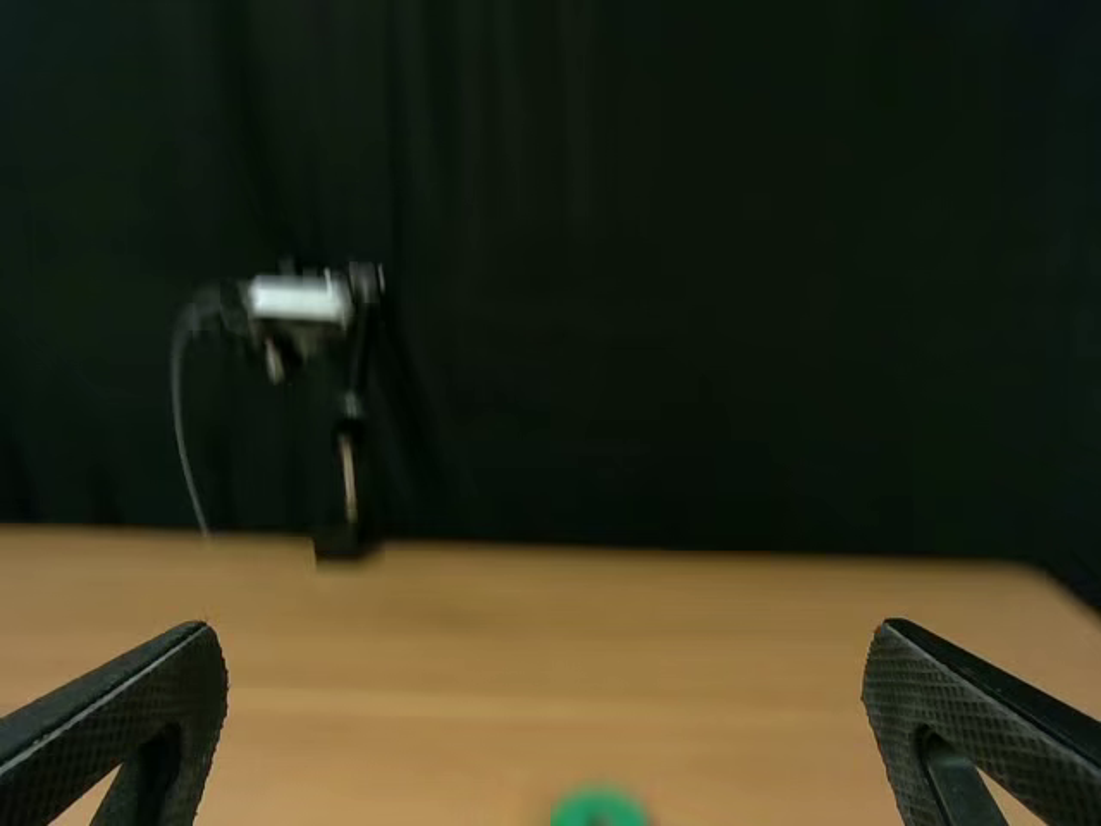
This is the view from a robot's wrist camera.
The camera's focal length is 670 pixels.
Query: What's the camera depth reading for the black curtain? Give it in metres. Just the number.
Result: 0.708
